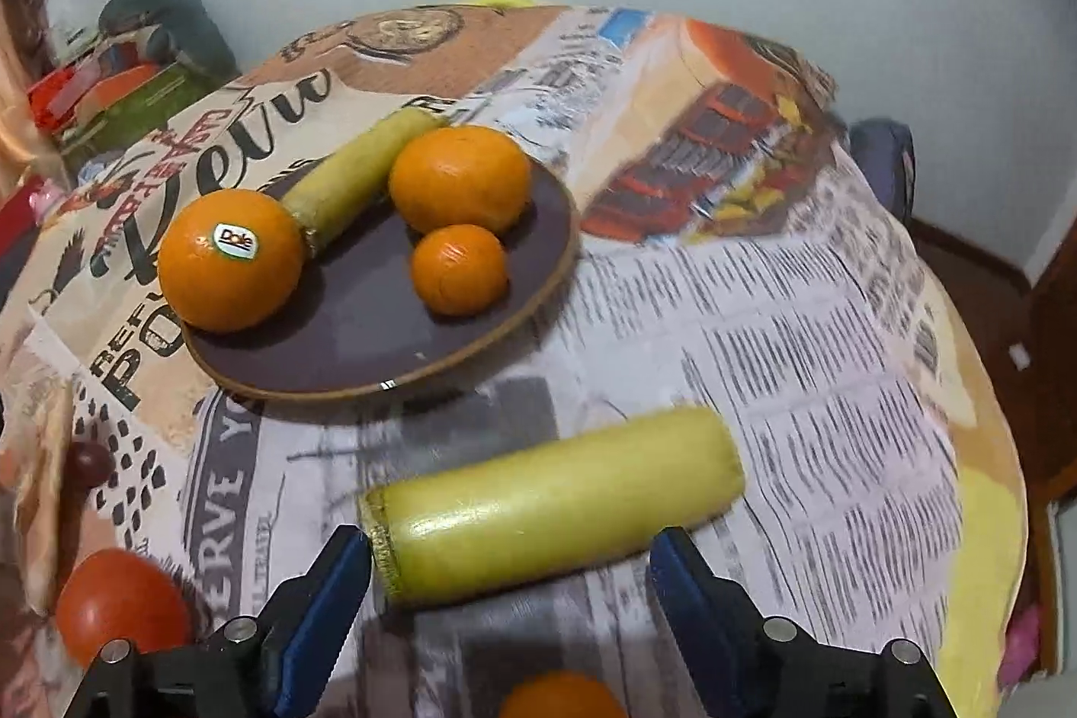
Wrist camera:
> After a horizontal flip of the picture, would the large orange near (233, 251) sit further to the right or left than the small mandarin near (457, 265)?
right
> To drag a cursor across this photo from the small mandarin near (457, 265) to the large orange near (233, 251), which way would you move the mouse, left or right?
left
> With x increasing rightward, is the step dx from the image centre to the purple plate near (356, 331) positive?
no
